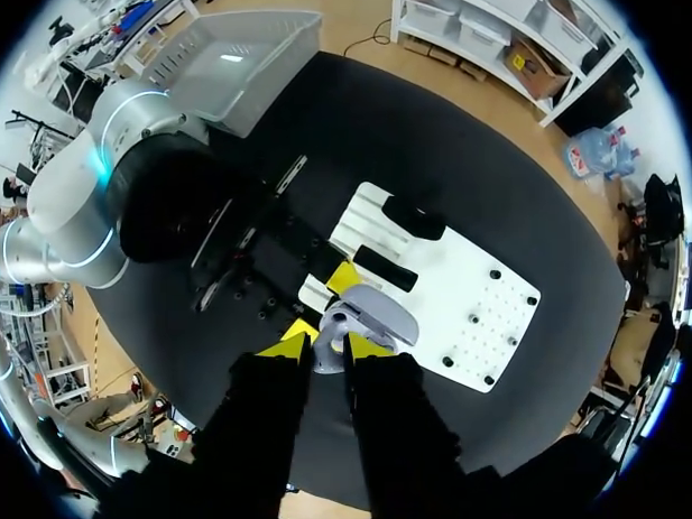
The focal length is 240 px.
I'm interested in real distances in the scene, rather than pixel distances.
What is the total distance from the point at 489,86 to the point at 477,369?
5.354 feet

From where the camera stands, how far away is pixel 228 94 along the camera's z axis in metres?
0.300

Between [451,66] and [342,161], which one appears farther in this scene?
[451,66]

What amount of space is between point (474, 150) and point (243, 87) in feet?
1.011

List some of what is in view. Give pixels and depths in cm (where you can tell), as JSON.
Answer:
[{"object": "case", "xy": [371, 314], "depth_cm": 12.0}, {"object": "earbud", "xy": [325, 352]}]

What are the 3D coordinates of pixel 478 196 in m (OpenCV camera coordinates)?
(0.172, -0.079, 0.265)

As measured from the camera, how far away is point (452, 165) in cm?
26.8

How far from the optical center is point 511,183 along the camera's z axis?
262 mm

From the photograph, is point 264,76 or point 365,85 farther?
point 365,85

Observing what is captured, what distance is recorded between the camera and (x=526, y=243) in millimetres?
259

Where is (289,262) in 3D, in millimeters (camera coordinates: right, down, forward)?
(-65, 4, 273)

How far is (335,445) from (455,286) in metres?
0.278

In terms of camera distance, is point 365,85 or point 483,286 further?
point 365,85

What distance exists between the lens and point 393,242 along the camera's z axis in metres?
0.262

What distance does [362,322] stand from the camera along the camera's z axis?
0.126 m

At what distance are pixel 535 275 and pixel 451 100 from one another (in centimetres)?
124.0

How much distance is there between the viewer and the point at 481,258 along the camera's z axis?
25.7 cm

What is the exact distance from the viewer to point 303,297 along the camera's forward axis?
0.870ft
